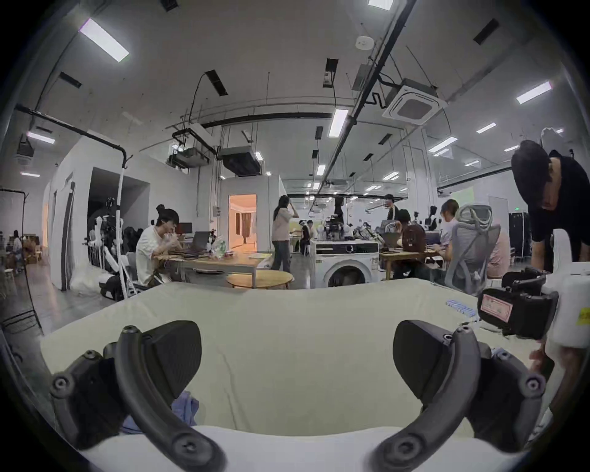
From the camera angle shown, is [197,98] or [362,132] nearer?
[197,98]

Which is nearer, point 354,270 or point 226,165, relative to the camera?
point 354,270

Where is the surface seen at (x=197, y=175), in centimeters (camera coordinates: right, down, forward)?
(-354.8, -223.3, 550.1)

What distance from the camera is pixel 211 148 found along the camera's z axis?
4.783 meters

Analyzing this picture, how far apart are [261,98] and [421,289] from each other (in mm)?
6150

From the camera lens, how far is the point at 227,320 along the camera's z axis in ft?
2.178

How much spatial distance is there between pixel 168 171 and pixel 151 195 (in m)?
1.135

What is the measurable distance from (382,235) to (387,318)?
1322 millimetres

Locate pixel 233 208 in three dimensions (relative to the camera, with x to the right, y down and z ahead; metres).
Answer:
(-2.389, -1.081, 6.412)

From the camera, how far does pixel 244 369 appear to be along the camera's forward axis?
1.238 ft

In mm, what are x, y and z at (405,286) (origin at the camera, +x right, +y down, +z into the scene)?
(749, 341, 1013)

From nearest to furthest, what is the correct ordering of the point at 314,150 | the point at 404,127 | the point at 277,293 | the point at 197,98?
the point at 277,293
the point at 197,98
the point at 404,127
the point at 314,150

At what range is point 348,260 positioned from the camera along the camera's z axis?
4.777ft

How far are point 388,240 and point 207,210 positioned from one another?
18.568 feet

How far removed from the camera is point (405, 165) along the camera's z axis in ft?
18.965

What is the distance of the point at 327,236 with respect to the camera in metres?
2.738

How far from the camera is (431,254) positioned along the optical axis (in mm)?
1375

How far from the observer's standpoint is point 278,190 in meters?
6.321

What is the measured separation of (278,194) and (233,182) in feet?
5.991

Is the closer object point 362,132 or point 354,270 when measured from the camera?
point 354,270

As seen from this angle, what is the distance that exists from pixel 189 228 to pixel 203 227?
2.069 feet

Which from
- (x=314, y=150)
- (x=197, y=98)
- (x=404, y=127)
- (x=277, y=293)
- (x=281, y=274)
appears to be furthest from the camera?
(x=314, y=150)

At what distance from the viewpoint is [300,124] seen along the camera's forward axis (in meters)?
6.043
